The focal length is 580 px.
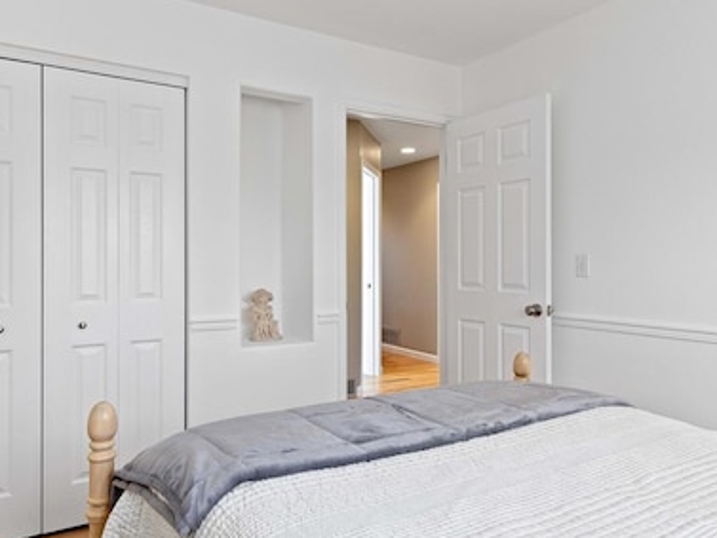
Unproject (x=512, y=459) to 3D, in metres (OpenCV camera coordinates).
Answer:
(0.37, 0.45, 1.39)

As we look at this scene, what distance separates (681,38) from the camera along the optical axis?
2582mm

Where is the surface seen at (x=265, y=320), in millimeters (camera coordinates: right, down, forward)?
(-532, 292, 3346)

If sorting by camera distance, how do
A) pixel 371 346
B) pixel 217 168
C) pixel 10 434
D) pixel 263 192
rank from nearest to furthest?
pixel 10 434
pixel 217 168
pixel 263 192
pixel 371 346

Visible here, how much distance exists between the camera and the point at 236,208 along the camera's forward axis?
302 cm

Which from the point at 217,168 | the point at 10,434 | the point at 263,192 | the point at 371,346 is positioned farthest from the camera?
the point at 371,346

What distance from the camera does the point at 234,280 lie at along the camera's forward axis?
9.94 feet

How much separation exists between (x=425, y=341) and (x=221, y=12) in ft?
15.5

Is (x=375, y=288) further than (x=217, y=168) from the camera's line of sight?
Yes

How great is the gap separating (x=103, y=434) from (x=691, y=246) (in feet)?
7.91

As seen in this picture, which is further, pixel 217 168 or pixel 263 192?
pixel 263 192

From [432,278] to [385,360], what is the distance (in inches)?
44.7

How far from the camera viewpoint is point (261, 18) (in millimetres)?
3050

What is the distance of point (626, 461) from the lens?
1386mm

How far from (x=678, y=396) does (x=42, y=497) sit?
9.29 ft

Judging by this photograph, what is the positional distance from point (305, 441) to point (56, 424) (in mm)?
1730

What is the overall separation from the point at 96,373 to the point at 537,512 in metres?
2.20

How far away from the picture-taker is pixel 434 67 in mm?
3692

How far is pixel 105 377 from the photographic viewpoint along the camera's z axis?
2709mm

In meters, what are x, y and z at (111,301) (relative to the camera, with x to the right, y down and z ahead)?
(-1.15, 0.15, 2.72)

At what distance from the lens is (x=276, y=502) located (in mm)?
1129

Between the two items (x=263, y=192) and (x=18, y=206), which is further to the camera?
(x=263, y=192)

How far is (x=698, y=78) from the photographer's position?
2519 millimetres
